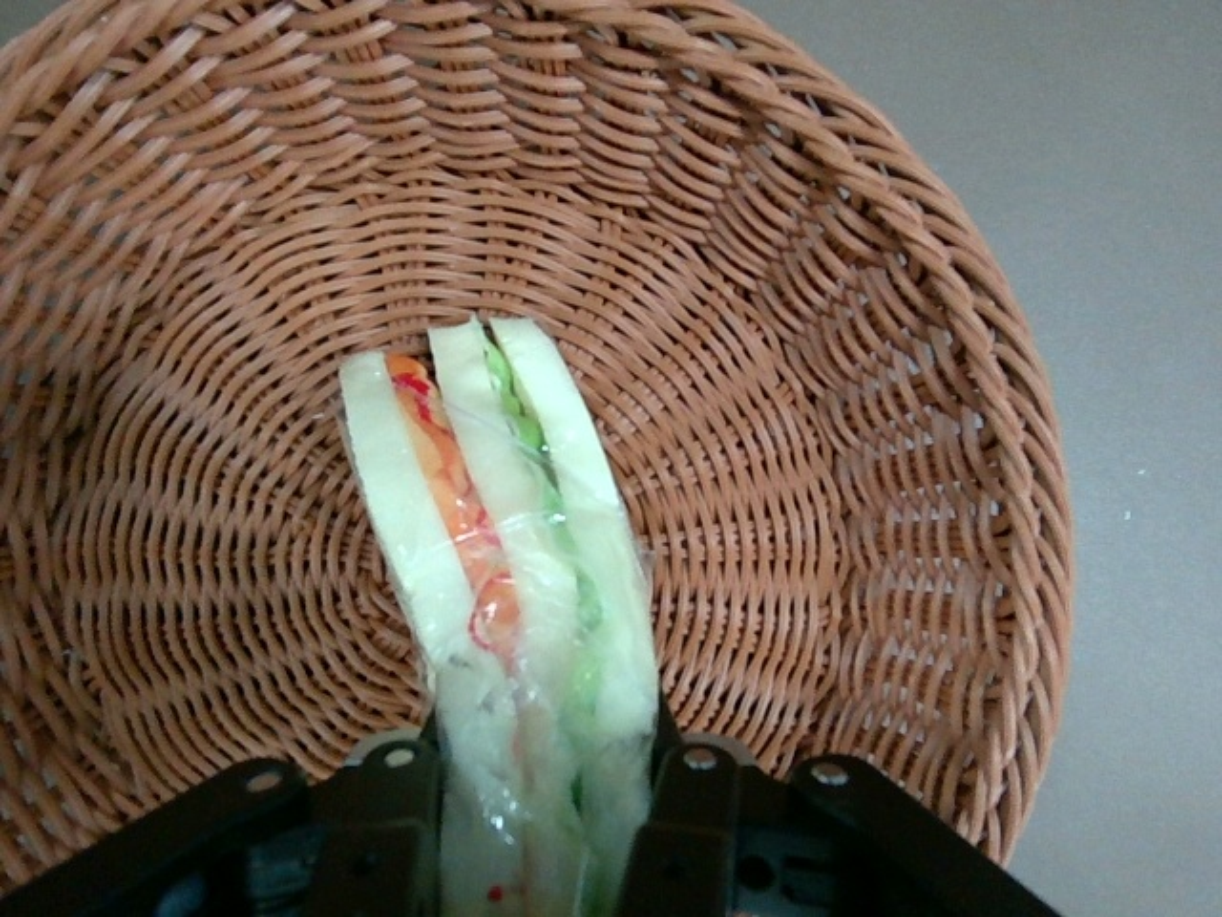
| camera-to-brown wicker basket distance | 20.4 centimeters |
